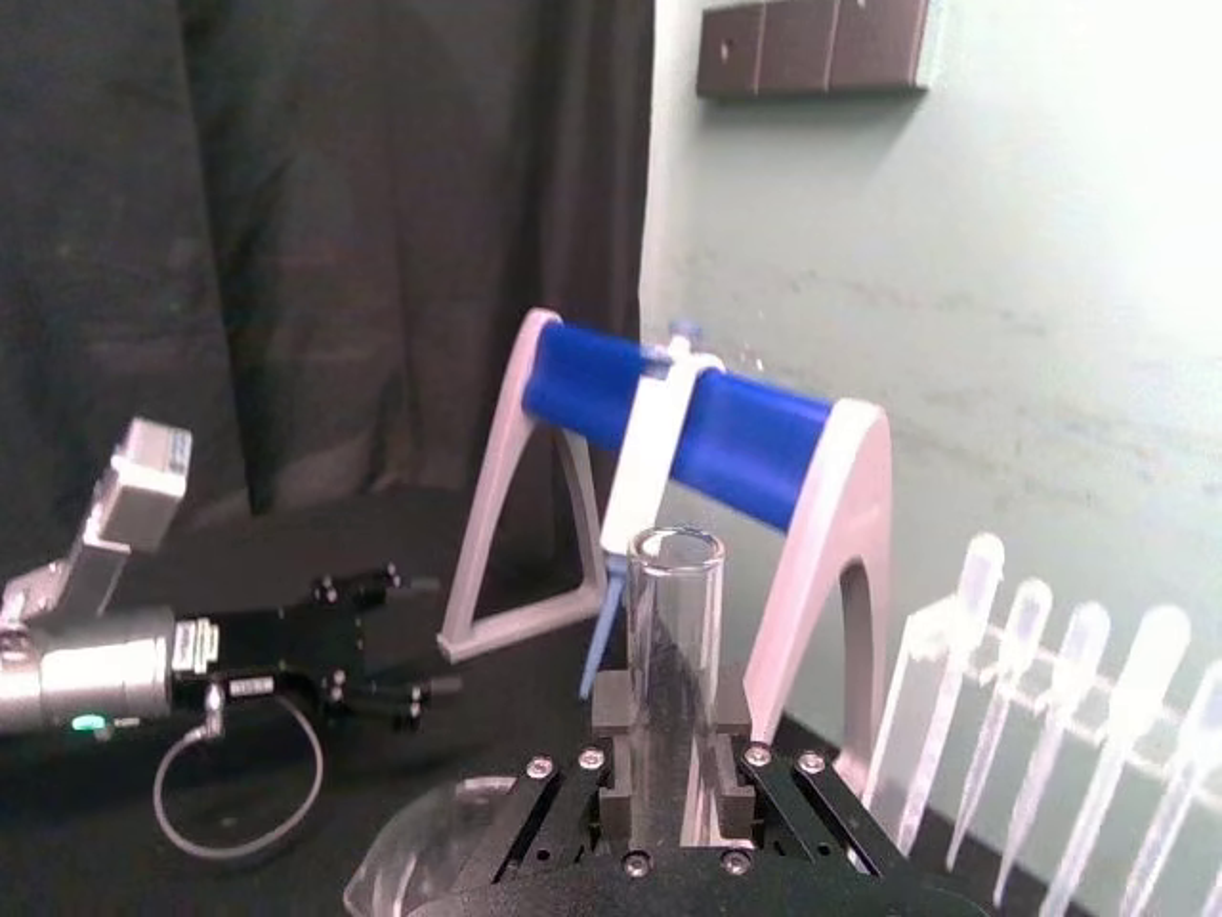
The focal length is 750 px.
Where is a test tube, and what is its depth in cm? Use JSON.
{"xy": [663, 583], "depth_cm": 12.9}
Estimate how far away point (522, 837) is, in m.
0.119
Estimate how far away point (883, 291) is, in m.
0.755
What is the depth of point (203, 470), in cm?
76.7
